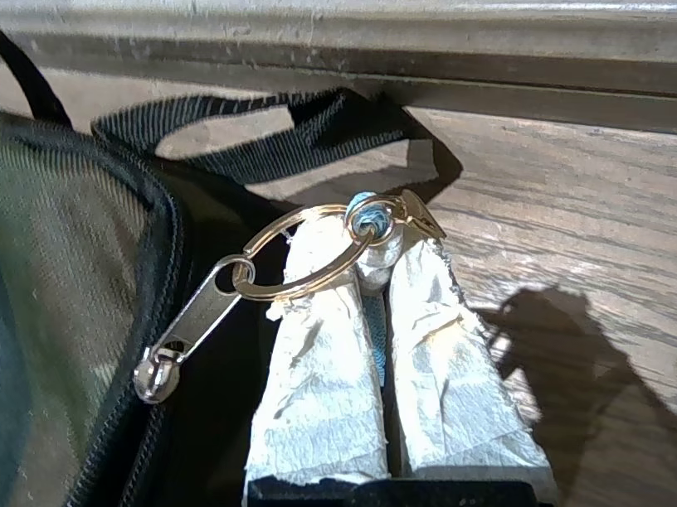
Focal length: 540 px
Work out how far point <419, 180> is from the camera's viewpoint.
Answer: 0.269 m
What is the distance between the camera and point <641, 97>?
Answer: 0.190 m
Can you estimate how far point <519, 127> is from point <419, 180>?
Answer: 0.053 m
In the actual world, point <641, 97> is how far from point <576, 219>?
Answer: 0.064 m
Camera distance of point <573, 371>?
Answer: 0.238 m
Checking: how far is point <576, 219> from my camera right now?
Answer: 0.240 m
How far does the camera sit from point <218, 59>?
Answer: 0.273 m
